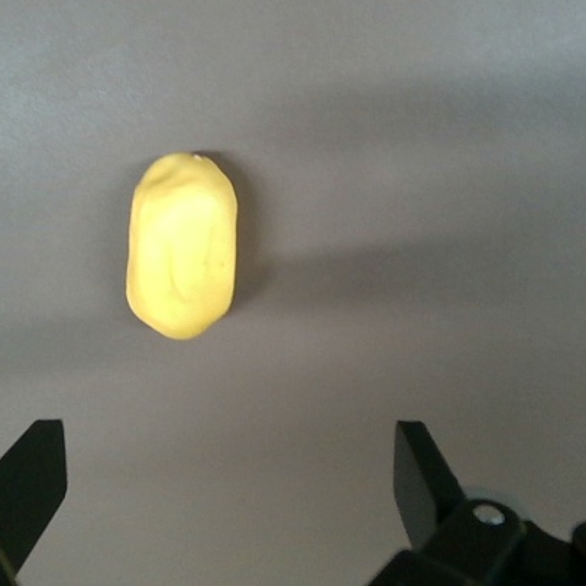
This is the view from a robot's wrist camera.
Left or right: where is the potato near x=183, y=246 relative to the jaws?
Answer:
left
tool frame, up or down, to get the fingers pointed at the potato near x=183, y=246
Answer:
up
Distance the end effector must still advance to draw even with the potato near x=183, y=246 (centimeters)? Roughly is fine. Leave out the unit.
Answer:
9
